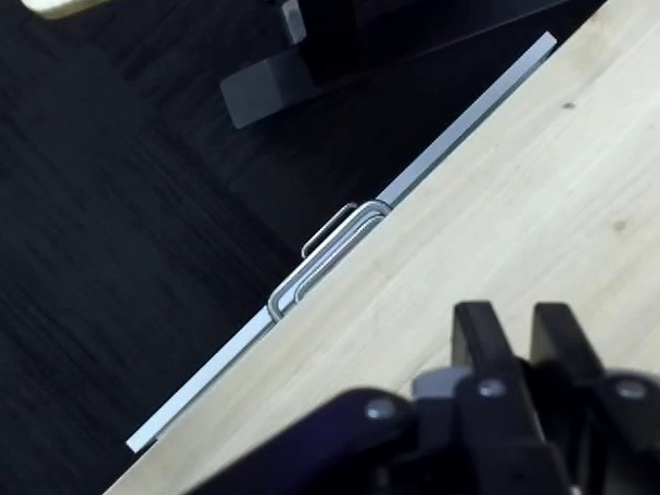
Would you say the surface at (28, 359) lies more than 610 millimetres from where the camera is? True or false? True.
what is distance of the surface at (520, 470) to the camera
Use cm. Around 9.7 centimetres.
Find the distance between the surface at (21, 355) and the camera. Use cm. Around 132.5 centimetres.
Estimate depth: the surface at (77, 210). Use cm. Around 132.1 centimetres.
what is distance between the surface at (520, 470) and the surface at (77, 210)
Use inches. Around 51.2 inches.
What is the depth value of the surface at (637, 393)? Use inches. Around 4.9 inches.
